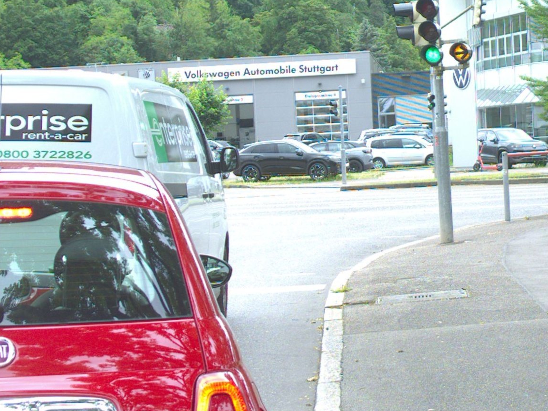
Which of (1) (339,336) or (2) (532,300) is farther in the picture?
(2) (532,300)

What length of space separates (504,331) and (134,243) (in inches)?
278

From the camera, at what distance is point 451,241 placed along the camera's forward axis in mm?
20914

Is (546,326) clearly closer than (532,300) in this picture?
Yes

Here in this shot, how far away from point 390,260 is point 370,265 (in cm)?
34

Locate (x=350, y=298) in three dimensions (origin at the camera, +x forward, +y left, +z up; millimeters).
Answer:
(14320, -667, -812)

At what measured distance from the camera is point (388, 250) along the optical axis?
802 inches

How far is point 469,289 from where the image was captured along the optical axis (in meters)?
14.2

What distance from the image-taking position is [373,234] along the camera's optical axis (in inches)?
900

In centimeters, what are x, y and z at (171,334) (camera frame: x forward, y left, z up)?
(433, 27, -34)

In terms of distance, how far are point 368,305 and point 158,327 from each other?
9358 millimetres

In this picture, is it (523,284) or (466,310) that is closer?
(466,310)

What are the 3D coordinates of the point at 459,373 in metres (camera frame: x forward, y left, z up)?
(9.85, -1.12, -1.01)

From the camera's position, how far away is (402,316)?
12.7m

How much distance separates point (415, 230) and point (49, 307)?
1753cm

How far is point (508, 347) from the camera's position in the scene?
34.8ft

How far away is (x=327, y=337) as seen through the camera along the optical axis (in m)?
12.6

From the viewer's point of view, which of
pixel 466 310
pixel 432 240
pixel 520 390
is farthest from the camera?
pixel 432 240

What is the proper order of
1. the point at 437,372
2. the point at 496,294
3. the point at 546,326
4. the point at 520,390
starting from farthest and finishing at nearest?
the point at 496,294, the point at 546,326, the point at 437,372, the point at 520,390

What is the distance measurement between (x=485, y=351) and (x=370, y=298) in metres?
3.69

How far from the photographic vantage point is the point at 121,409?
419 cm

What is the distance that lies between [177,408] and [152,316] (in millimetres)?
330

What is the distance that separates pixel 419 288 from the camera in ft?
46.6
